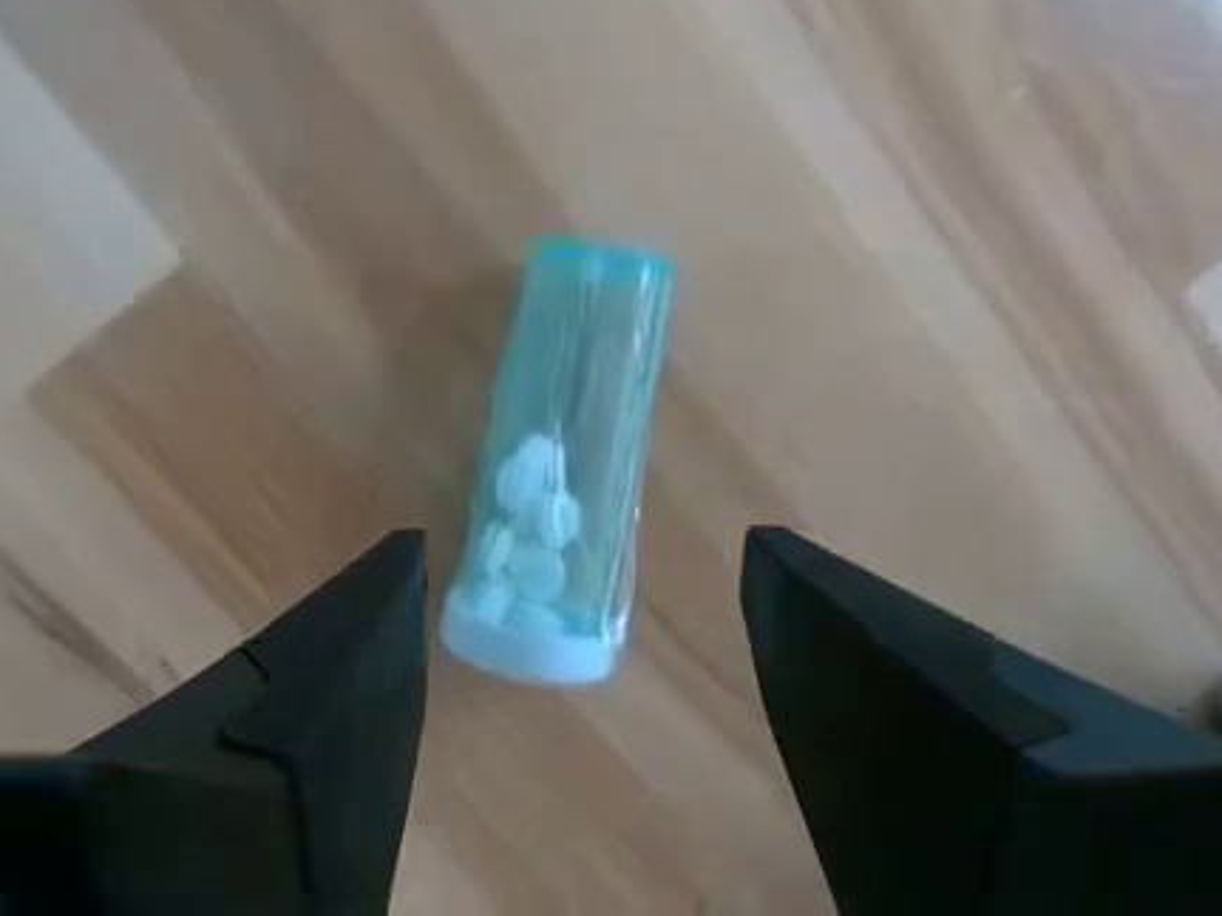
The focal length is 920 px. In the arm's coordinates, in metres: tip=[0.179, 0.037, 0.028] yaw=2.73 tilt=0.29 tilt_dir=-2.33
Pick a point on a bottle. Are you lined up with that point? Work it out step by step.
Bottle: pixel (542, 588)
Where the gripper would land: (562, 506)
Error right in the image: about -0.003 m
Error up in the image: about -0.012 m
Image right, in the arm's axes = (cos(yaw), sin(yaw)) = (cos(2.73), sin(2.73)) = (-0.916, 0.400)
Image up, in the arm's axes = (-sin(yaw), cos(yaw)) = (-0.400, -0.916)
Move = error right * image right + error up * image up = -0.003 * (-0.916, 0.400) + (-0.012) * (-0.400, -0.916) = (0.008, 0.010) m
Target = tip + move = (0.179, 0.037) + (0.008, 0.010) = (0.187, 0.047) m
Distance to move = sqrt(0.008^2 + 0.010^2) = 0.013 m
Lined up (within 0.02 m)? 0.013 < 0.02, so yes
